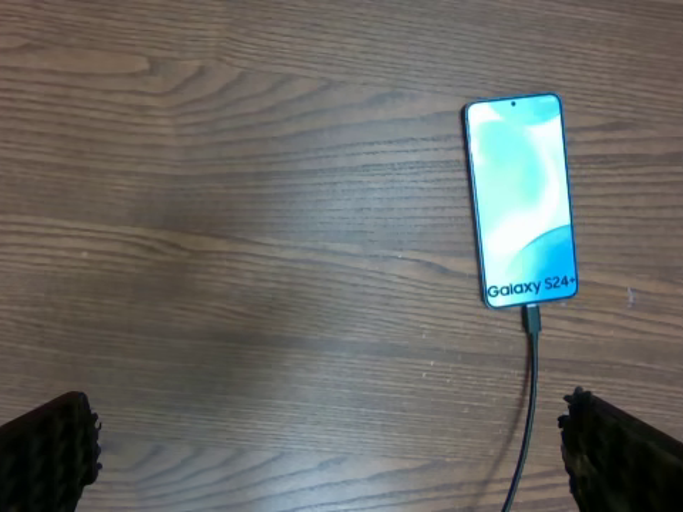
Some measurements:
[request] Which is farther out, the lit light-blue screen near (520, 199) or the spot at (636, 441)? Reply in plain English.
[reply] Of the lit light-blue screen near (520, 199) and the spot at (636, 441), the one farther from the camera is the lit light-blue screen near (520, 199).
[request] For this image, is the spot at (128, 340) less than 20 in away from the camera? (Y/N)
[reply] Y
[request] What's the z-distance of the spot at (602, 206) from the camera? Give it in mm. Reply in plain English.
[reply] Relative to the camera, the spot at (602, 206) sits at a depth of 374 mm.
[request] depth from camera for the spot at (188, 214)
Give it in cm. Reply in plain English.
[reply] The camera is separated from the spot at (188, 214) by 33.4 cm.
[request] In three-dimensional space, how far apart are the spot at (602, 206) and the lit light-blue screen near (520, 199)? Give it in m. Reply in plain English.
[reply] The lit light-blue screen near (520, 199) lies at a distance from the spot at (602, 206) of about 0.074 m.
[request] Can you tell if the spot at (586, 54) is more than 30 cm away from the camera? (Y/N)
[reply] Y
